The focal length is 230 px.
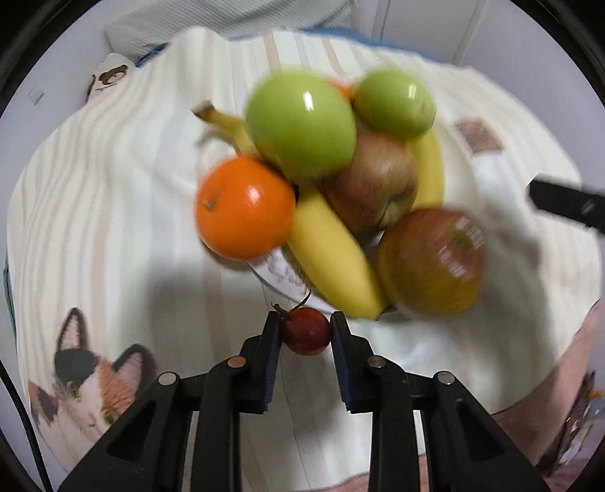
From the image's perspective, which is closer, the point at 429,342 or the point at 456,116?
the point at 429,342

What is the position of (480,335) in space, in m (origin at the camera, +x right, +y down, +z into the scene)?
(0.130, 0.057, 0.126)

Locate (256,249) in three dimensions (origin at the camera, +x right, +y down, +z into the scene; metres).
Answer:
(-0.024, -0.004, 0.119)

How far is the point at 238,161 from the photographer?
0.108m

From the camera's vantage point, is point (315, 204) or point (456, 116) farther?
point (456, 116)

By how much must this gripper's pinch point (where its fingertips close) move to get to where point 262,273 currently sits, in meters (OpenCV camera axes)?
(-0.025, -0.025, 0.012)

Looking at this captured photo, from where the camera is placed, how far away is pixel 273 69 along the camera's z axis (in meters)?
0.186

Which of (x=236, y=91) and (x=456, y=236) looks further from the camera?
(x=236, y=91)

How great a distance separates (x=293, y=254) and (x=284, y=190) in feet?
0.140

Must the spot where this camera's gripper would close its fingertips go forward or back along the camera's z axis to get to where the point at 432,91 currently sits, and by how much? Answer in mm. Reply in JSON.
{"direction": "forward", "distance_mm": 56}

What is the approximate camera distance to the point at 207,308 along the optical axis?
12.8cm

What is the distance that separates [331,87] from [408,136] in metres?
0.058

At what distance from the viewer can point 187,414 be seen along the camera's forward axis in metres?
0.061

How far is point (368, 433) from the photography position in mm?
116

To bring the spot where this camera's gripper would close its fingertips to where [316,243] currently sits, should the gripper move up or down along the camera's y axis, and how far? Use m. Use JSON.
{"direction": "up", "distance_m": 0.042}

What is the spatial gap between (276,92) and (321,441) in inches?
7.53

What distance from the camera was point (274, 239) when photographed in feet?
0.399

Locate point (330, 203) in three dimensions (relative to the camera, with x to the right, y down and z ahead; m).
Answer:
(0.016, -0.031, 0.133)

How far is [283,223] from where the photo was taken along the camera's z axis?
0.120 m

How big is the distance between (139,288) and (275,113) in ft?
0.417

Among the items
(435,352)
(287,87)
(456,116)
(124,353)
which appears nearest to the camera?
(287,87)

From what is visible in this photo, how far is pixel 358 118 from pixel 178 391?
0.551ft

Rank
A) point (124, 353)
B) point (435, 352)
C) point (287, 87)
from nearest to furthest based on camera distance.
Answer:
point (287, 87), point (124, 353), point (435, 352)

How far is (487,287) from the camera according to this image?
5.21 inches

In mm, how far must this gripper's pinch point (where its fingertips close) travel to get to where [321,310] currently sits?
14

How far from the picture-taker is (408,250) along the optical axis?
0.309 feet

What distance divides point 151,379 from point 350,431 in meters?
0.129
